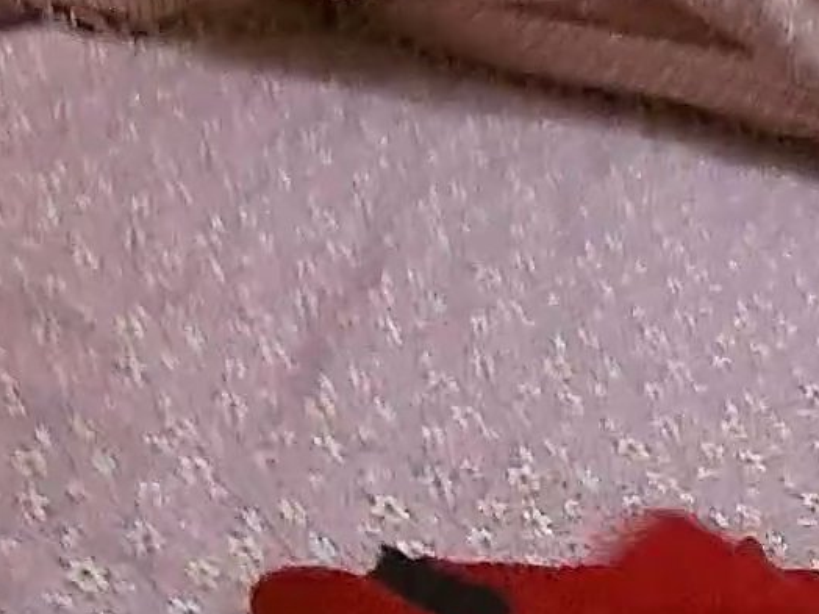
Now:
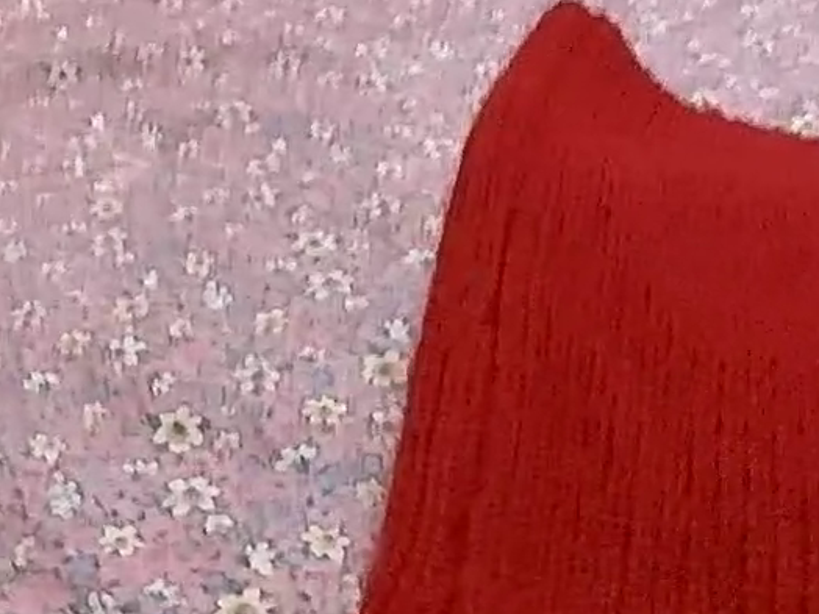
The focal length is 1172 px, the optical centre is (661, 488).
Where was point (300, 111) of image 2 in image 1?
[62, 396]
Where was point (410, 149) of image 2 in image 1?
[167, 467]
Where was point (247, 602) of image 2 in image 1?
out of view
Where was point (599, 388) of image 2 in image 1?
out of view
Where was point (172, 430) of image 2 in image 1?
out of view
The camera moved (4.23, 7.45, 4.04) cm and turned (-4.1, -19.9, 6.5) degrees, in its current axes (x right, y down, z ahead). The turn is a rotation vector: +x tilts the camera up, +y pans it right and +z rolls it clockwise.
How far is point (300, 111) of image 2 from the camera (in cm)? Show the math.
In image 1: (62, 396)
Lens distortion: too large to triangulate
Depth: about 32.9 cm
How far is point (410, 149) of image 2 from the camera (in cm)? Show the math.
In image 1: (167, 467)
Lens distortion: too large to triangulate
Depth: about 31.6 cm
